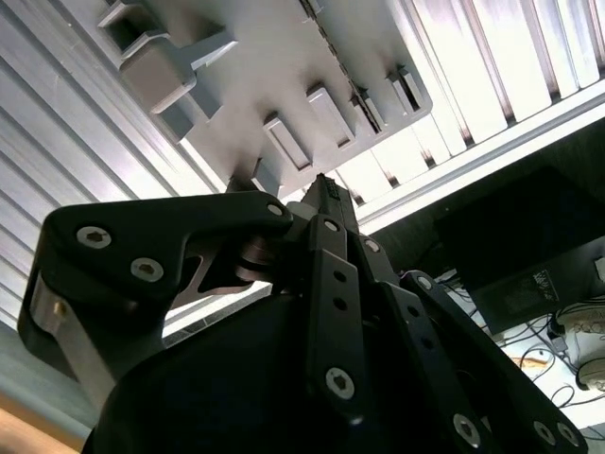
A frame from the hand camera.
- i need the depth for the surface at x=404, y=324
- 3.5 inches.
- Let me know the depth of the surface at x=432, y=59.
- 12.4 inches.
- How far back from the lens is the surface at x=15, y=183?
- 15.4 inches.
